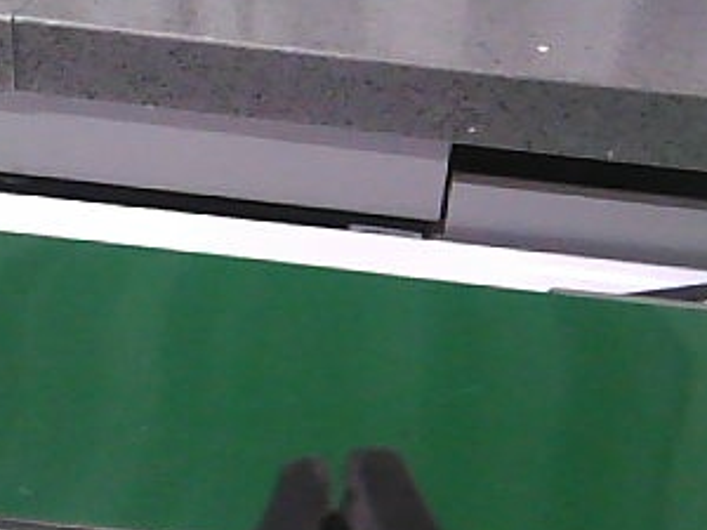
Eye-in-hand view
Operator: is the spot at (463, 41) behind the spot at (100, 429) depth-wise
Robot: yes
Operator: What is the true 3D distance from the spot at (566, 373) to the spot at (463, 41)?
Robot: ~27.5 cm
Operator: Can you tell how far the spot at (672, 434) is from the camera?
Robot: ~34.6 cm
